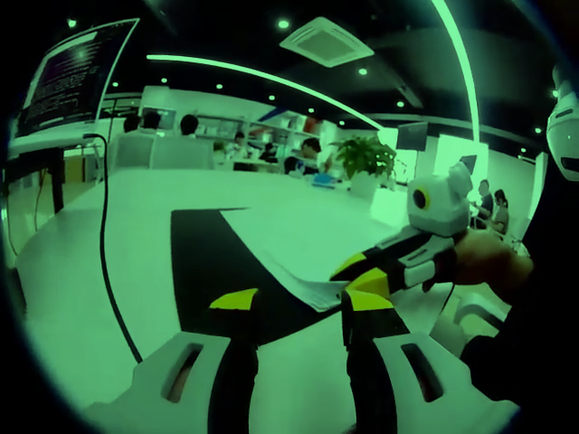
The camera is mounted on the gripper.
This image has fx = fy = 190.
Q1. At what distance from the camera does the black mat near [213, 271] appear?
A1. 18.4 centimeters

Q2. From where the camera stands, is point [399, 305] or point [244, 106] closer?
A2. point [399, 305]

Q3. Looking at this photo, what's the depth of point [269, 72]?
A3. 344.0 centimeters

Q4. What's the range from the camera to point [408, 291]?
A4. 19.5 centimeters

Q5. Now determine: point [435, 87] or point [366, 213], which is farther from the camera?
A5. point [435, 87]

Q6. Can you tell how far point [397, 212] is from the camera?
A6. 69.5 centimeters

